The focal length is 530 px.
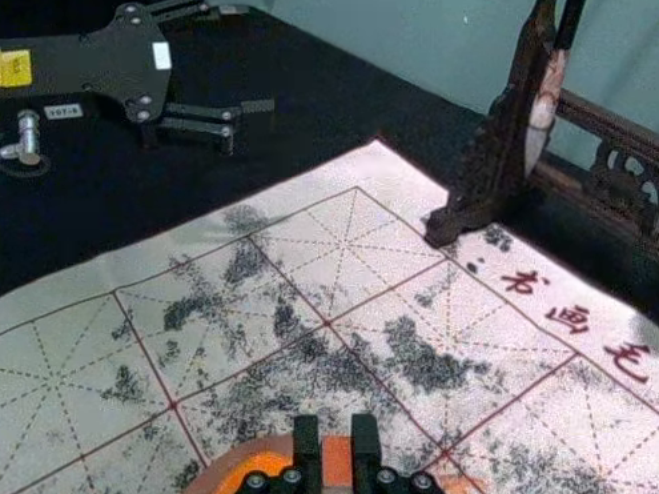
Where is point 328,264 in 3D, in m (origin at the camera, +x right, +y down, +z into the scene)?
(-0.001, 0.012, 0.349)

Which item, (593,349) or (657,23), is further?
(657,23)

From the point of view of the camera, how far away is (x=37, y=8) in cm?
75.3

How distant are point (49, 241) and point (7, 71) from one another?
0.460 feet

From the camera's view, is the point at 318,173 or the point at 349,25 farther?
the point at 349,25

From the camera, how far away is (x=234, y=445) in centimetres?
25.4

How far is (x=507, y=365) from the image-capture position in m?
0.286

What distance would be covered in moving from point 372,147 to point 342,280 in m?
0.159

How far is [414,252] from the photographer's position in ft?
1.163

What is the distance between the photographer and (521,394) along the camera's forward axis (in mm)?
271

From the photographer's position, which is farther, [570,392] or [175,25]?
[175,25]

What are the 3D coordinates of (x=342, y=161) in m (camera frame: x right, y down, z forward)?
(0.011, -0.070, 0.438)

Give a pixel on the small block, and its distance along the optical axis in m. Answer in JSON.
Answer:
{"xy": [338, 460], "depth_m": 0.155}

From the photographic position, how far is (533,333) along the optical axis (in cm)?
30.0

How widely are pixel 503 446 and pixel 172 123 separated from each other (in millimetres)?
229

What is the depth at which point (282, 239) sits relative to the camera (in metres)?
0.368

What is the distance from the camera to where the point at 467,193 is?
346 mm

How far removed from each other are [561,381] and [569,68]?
0.820 feet
